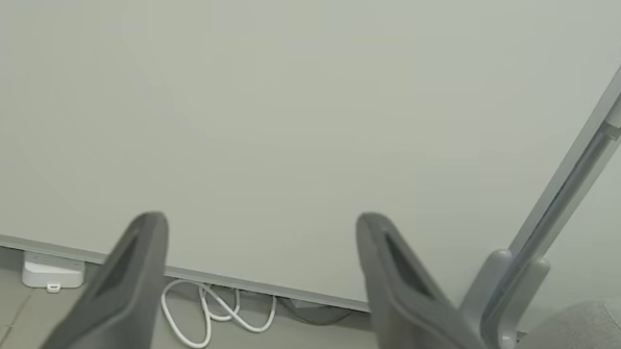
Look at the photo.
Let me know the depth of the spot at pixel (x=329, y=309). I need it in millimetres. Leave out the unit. 953
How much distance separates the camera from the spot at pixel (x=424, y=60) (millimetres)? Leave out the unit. 702
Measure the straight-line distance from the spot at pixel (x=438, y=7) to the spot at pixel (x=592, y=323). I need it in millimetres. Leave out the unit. 428
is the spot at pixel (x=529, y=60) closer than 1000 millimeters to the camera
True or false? True
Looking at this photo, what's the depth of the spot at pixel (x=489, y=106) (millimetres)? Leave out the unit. 747
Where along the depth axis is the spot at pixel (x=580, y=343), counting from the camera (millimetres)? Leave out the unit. 583
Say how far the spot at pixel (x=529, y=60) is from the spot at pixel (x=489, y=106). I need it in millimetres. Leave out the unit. 80
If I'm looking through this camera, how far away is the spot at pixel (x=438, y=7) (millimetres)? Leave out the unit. 672
